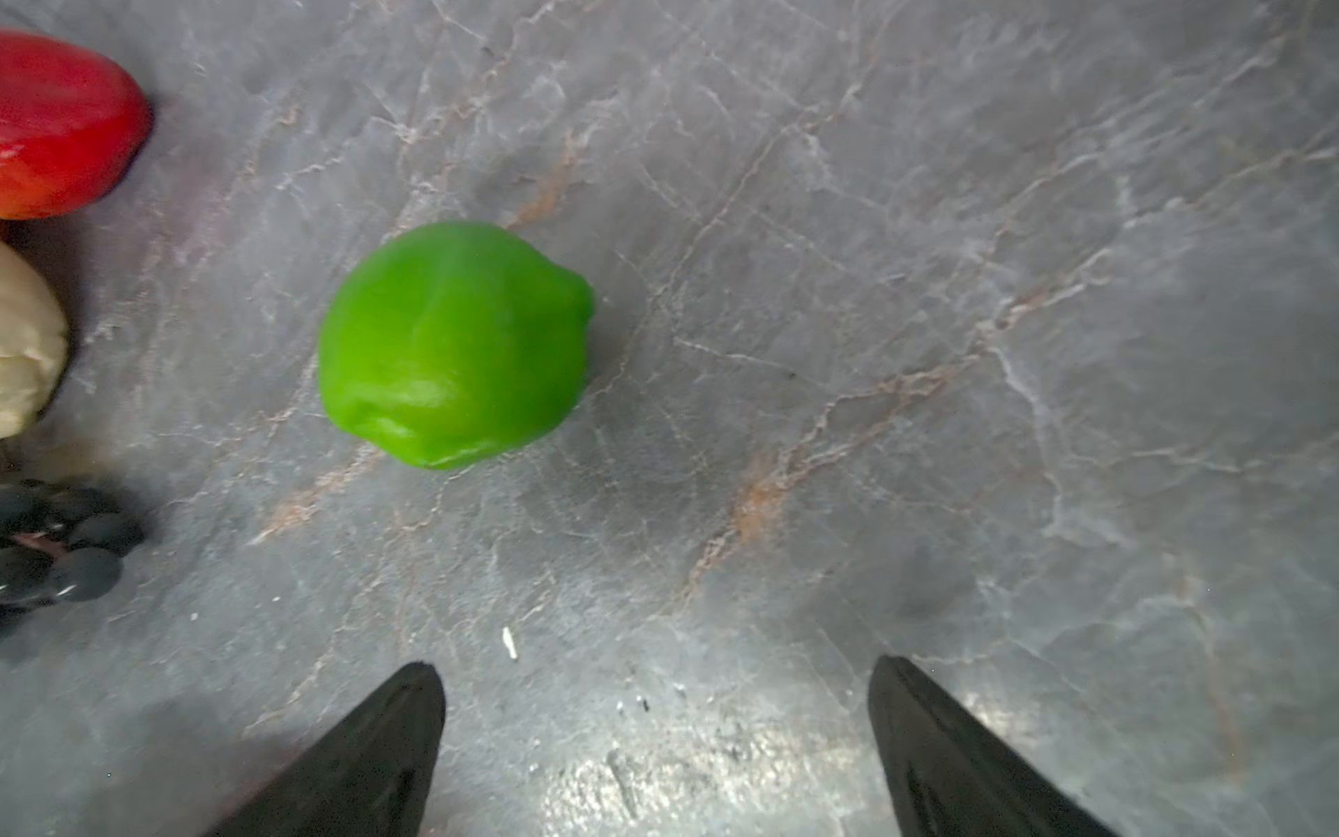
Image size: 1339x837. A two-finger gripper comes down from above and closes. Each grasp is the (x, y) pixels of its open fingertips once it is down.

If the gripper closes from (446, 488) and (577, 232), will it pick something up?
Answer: Yes

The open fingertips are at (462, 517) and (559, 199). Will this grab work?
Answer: Yes

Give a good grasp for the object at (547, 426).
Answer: [[479, 510], [516, 200]]

